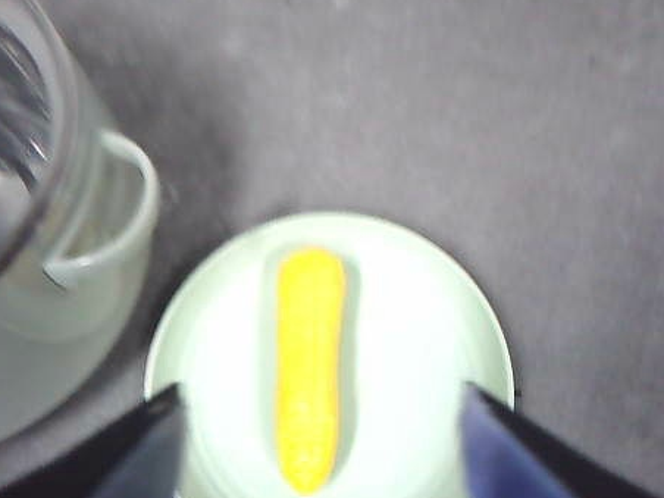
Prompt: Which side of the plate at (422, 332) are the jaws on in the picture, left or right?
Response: left

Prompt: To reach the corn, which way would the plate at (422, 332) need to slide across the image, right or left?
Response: left

